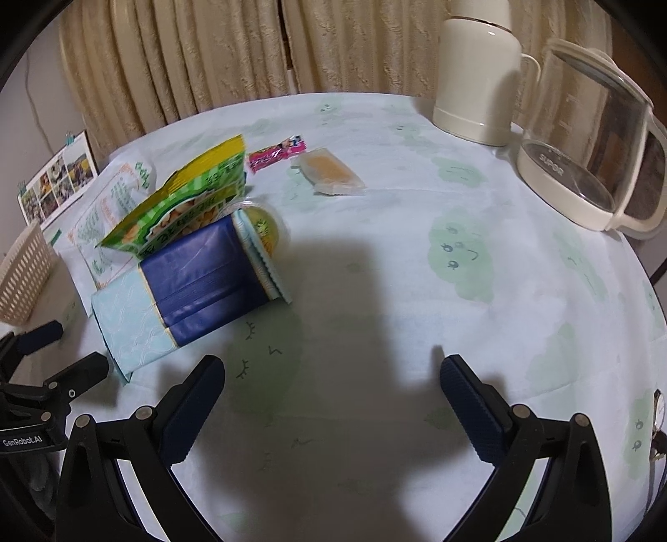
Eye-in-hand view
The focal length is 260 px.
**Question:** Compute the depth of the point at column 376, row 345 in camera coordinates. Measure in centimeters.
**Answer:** 12.2 cm

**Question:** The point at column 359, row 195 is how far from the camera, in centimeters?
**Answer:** 19.5 cm

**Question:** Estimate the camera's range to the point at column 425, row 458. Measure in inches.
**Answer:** 3.5 in

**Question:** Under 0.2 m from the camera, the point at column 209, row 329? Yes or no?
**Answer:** Yes

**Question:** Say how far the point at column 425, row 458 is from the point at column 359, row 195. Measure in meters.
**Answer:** 0.183 m

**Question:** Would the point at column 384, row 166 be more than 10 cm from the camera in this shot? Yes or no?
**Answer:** Yes

